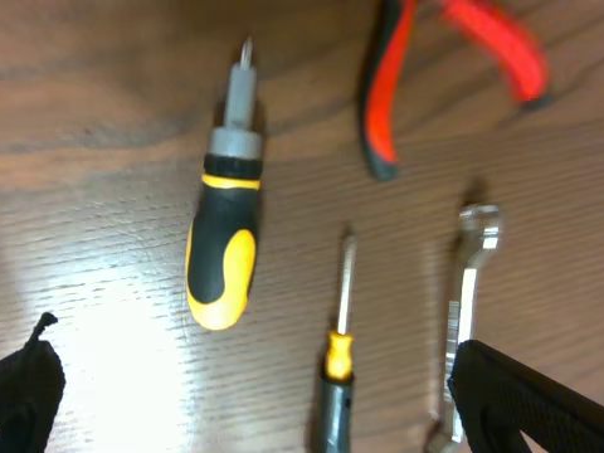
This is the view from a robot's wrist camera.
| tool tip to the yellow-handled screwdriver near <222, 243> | 75 millimetres |
